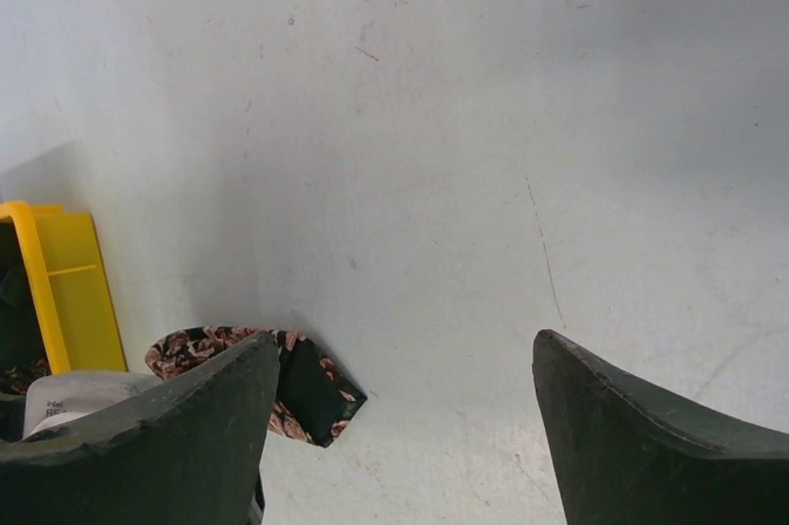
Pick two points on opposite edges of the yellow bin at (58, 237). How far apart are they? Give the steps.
Real size ~ 14.0 cm
Edge pixels: (11, 201), (50, 367)
Size in pixels = sqrt((50 - 11)**2 + (367 - 201)**2) = 171 px
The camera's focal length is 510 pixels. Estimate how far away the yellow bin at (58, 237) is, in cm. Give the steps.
Distance = focal length * real size / size in pixels = 510 * 14.0 / 171 = 41.8 cm
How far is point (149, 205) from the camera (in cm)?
39.8
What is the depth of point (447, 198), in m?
0.239
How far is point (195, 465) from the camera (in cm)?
9.3
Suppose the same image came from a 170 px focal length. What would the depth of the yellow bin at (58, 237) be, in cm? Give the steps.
Distance = focal length * real size / size in pixels = 170 * 14.0 / 171 = 13.9 cm
